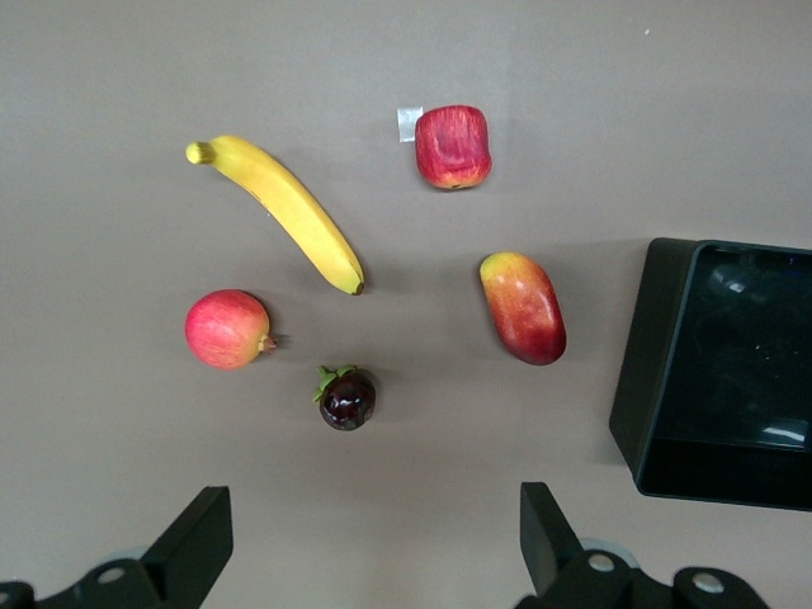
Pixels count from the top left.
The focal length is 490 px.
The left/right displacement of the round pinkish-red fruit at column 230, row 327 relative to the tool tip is six inches left.
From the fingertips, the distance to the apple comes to thirteen inches.
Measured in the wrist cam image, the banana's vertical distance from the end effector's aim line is five inches up.
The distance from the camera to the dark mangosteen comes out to nineteen inches.
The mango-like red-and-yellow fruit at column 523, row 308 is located thirteen inches from the end effector's fingertips.
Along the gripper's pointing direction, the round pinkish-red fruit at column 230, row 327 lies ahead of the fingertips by twelve inches.
